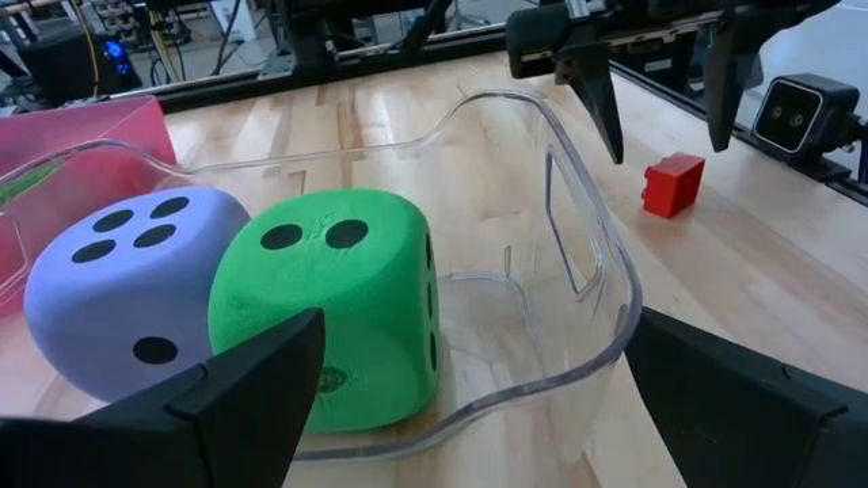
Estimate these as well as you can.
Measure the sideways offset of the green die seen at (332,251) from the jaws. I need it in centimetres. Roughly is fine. Roughly 5 centimetres left.
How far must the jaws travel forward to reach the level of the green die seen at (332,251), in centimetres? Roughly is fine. Close to 5 centimetres.
